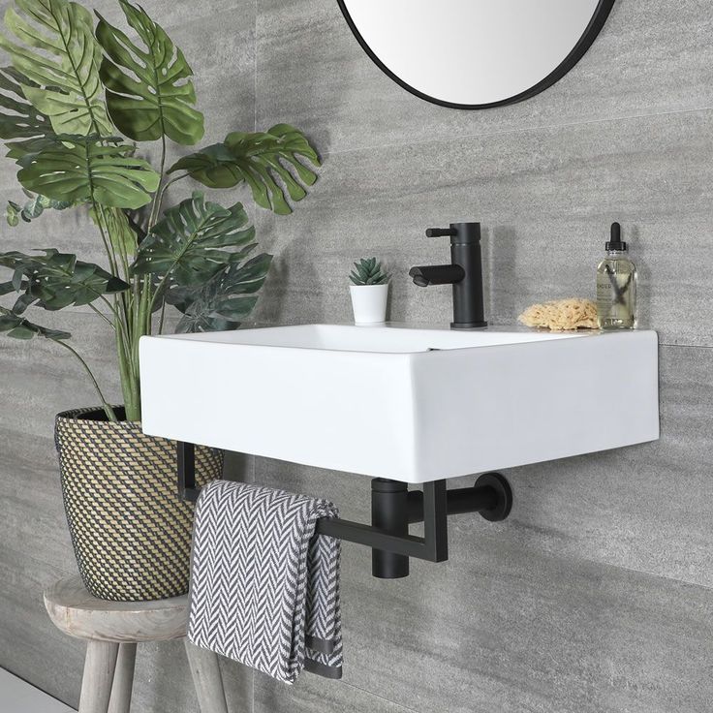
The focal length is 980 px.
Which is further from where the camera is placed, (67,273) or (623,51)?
(67,273)

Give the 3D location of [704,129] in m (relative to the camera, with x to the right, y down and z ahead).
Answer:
(0.46, -0.30, 1.28)

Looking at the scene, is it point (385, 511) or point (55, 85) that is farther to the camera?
point (55, 85)

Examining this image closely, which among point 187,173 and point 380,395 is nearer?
point 380,395

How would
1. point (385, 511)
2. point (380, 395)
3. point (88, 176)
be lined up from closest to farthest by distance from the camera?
1. point (380, 395)
2. point (385, 511)
3. point (88, 176)

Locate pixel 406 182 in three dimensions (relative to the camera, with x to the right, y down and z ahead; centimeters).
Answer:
(9, -30, 168)

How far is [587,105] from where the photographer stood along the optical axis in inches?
55.7

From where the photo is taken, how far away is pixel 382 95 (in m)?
1.71

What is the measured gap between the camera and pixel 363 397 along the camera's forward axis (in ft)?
3.63

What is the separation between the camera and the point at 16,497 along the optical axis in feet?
9.00

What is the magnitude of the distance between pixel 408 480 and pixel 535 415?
20 cm

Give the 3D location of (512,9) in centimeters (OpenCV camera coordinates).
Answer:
(23, -52, 146)

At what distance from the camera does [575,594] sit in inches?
57.8

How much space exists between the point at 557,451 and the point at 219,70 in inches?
48.2

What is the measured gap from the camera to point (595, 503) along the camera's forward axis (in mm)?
1433

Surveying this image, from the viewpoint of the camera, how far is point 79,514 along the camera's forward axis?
1.84m

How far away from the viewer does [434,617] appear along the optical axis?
1696 mm

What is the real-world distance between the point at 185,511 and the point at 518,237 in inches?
32.0

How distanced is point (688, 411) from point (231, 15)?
4.10ft

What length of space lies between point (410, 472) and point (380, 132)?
85cm

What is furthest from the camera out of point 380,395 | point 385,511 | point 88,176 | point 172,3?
point 172,3

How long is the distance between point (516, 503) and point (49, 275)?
90 cm

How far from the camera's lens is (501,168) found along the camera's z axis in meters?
1.53
